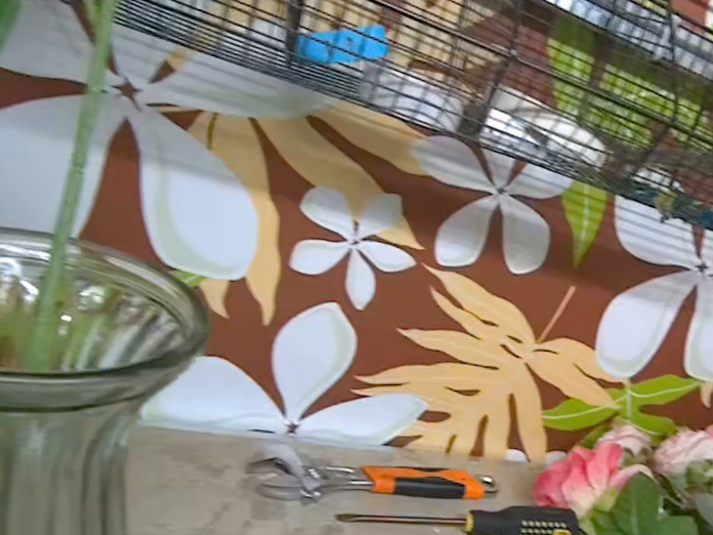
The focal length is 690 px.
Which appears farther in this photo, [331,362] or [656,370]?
[656,370]

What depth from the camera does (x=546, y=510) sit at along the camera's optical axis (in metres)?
0.53

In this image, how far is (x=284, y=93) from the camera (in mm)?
549

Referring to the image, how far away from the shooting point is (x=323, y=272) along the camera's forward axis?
1.961 ft

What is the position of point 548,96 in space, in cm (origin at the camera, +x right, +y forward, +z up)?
(15.9, 56.1, 13.2)

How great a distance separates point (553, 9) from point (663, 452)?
375 mm

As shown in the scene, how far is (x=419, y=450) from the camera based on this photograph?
26.19 inches

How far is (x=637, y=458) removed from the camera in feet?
1.97

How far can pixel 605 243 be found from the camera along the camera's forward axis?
0.61 metres

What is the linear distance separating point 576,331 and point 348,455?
0.24 meters

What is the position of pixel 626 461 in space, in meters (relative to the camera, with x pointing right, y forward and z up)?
(0.250, 0.596, -0.170)

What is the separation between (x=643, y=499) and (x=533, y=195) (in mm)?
263

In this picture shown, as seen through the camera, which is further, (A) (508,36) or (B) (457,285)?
(B) (457,285)

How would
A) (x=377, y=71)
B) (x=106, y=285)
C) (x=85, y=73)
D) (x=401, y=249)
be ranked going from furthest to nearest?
(x=401, y=249)
(x=85, y=73)
(x=377, y=71)
(x=106, y=285)

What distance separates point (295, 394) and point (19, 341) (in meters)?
0.39

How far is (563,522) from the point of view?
1.714 feet

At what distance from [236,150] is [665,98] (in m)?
0.35

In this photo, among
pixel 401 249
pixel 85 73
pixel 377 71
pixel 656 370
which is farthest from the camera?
pixel 656 370

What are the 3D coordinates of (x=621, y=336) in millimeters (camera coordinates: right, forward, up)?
(264, 650, -63)

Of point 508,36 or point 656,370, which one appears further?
point 656,370

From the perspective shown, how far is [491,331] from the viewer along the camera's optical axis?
0.63 m

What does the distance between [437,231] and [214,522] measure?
267 millimetres

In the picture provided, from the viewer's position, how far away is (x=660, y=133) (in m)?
0.57
